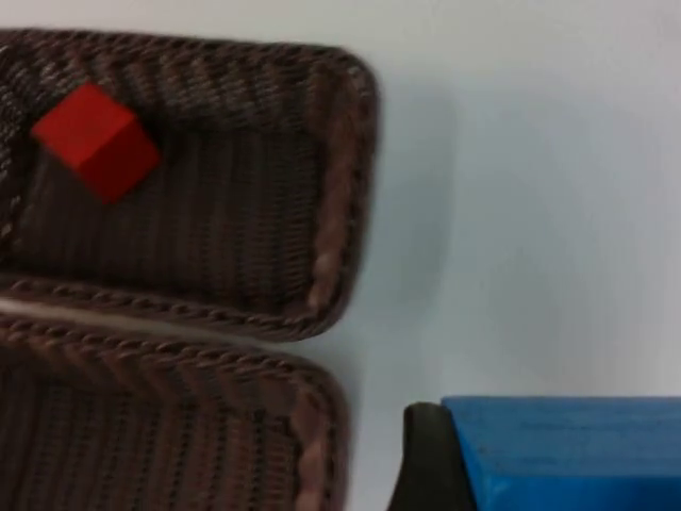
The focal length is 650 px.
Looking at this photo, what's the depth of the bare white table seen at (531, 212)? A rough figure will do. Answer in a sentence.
The z-distance from the camera to the bare white table seen at (531, 212) is 43 cm.

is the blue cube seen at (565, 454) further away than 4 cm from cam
yes

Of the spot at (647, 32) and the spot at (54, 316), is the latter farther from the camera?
no

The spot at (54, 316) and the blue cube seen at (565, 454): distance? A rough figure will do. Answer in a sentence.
distance from the spot at (54, 316) to the blue cube seen at (565, 454) is roughly 36 cm

